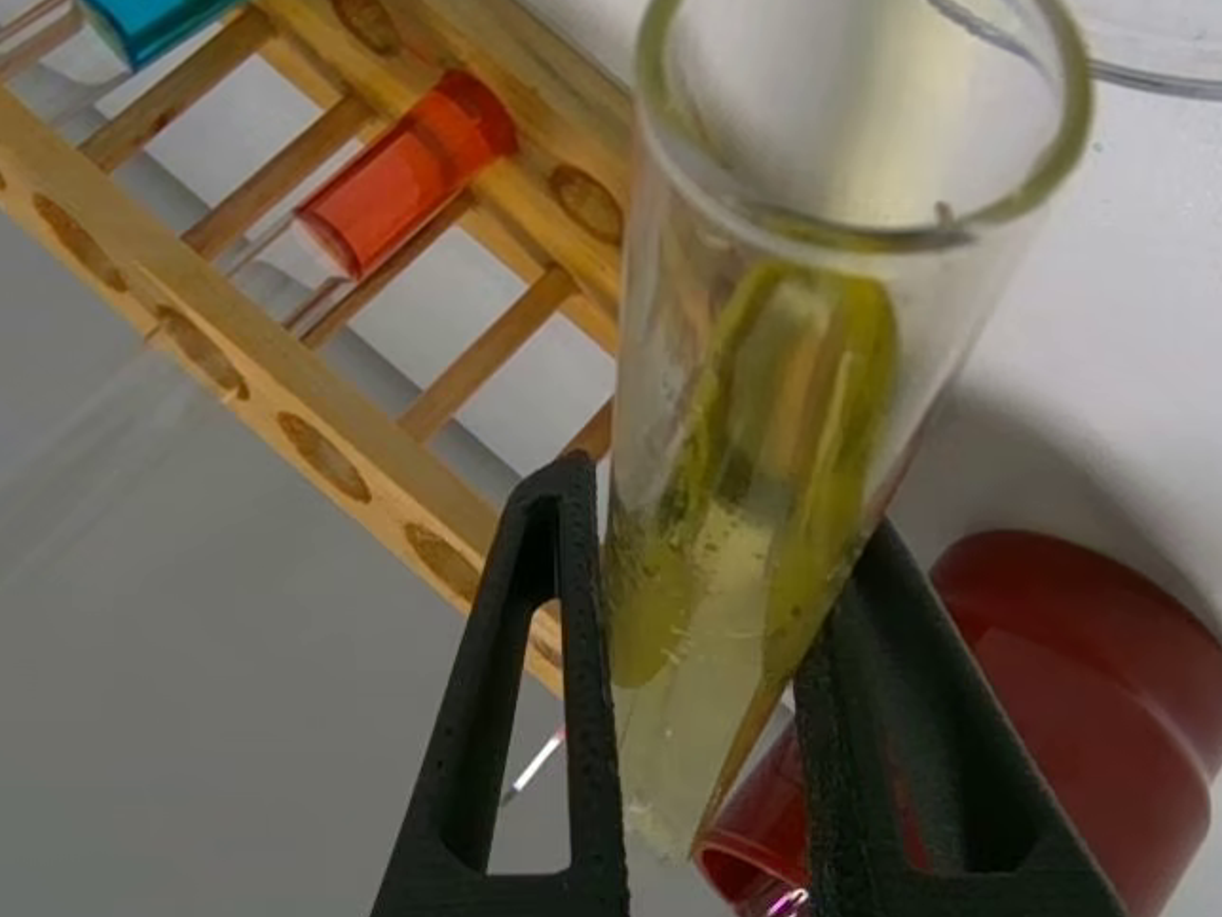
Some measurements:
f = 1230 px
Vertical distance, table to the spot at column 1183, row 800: 3.2 cm
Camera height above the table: 13.7 cm
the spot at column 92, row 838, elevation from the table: 18.5 cm
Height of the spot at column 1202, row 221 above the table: 0.0 cm
